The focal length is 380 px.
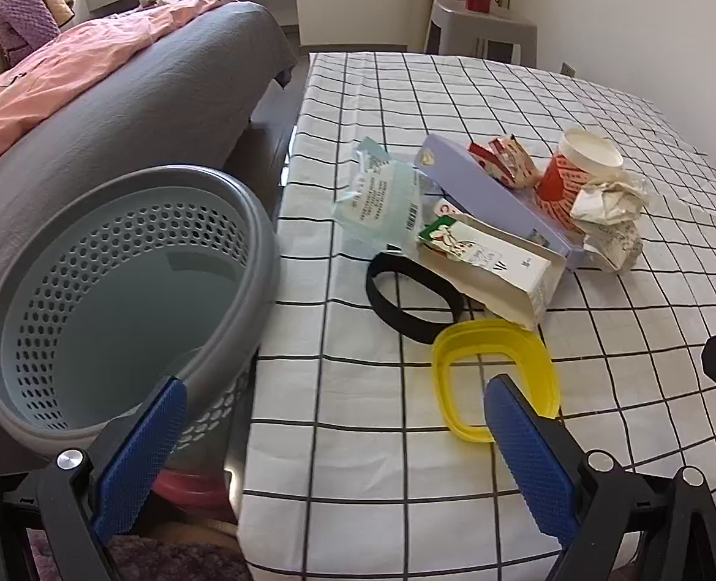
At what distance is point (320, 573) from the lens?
0.454 ft

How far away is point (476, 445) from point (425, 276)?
112mm

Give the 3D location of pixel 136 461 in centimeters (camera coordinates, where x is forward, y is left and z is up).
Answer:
(7.2, 5.2, -4.1)

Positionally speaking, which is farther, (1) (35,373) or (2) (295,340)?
(1) (35,373)

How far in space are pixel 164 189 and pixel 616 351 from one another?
15.63 inches

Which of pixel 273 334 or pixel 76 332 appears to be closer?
pixel 273 334

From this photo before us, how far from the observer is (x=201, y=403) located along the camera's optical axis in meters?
0.178

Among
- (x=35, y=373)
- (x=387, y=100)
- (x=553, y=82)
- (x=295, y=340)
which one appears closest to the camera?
(x=295, y=340)

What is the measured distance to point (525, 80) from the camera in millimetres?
510

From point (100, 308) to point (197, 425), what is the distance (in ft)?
0.807

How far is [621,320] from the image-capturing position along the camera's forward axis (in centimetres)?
22.9

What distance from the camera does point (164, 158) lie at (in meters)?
0.520

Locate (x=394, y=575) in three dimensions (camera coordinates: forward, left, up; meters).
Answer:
(0.139, -0.019, -0.133)

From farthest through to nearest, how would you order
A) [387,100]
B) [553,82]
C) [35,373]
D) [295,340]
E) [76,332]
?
1. [553,82]
2. [387,100]
3. [76,332]
4. [35,373]
5. [295,340]

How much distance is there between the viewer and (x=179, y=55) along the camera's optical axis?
559 mm

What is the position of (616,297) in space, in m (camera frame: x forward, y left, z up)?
(0.242, -0.200, -0.006)

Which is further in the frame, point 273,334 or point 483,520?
point 273,334

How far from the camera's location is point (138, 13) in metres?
0.748

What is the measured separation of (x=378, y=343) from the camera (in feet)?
0.717

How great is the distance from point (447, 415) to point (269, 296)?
0.123 metres

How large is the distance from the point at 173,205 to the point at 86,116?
0.276m

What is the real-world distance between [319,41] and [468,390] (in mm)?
2082

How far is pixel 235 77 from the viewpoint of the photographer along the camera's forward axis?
2.464 feet
